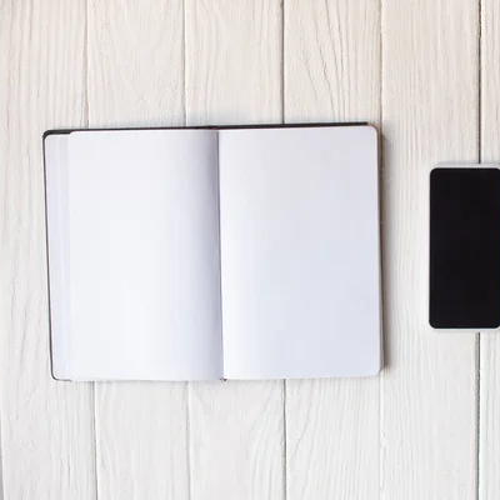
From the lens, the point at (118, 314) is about 691 millimeters away.
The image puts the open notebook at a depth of 688 millimeters.
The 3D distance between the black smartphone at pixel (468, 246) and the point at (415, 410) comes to 149 millimeters.
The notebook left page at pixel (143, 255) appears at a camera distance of 687 millimeters.
